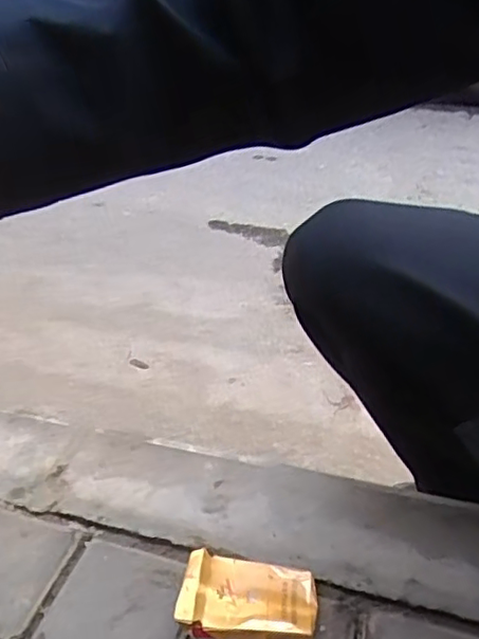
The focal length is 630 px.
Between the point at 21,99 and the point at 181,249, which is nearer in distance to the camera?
the point at 21,99

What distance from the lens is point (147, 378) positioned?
104.7 cm

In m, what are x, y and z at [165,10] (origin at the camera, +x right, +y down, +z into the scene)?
(-0.033, -0.136, 0.287)

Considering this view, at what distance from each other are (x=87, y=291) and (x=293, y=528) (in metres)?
0.864

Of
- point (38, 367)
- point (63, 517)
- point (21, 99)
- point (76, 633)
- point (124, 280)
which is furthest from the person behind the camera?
point (124, 280)

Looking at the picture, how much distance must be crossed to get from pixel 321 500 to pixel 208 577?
145 mm

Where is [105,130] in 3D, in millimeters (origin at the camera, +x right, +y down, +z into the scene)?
(-65, -91, 308)

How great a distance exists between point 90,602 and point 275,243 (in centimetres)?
101.6

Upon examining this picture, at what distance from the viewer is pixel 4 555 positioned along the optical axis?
1.793 ft

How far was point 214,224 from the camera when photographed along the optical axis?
1.504 m

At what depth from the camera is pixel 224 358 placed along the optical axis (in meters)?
1.082

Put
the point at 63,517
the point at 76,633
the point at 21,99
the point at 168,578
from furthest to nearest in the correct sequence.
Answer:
the point at 63,517
the point at 168,578
the point at 76,633
the point at 21,99

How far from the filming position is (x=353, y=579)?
528 mm

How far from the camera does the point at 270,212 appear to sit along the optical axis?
59.55 inches

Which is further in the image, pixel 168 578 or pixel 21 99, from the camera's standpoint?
pixel 168 578

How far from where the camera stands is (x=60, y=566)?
54.1 centimetres

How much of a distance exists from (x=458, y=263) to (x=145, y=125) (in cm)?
26.4

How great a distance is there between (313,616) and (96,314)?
2.757ft

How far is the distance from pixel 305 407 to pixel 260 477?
357mm

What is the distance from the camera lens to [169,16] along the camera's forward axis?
28.8 cm

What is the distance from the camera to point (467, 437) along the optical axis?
42.4 cm

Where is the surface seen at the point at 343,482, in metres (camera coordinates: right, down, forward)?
(0.103, 0.163, 0.623)

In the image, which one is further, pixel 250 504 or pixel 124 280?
pixel 124 280
